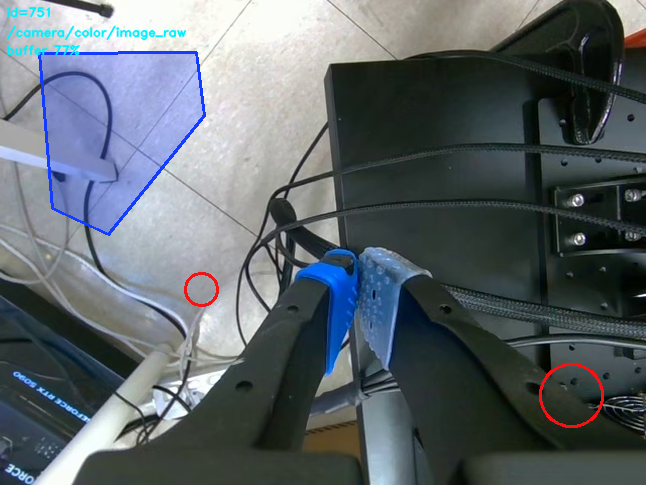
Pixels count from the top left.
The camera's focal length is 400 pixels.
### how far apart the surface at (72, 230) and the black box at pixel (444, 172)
72.2 cm

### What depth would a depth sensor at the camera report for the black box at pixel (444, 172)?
30.0 cm

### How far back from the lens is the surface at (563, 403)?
6.2 cm

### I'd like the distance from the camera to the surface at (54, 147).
53.5 cm

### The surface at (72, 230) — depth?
74.4 cm

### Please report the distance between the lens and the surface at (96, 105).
72.4 cm

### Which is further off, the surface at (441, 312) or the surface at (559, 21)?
the surface at (559, 21)

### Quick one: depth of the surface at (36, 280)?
74.2 cm

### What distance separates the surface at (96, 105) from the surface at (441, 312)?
82.8 cm

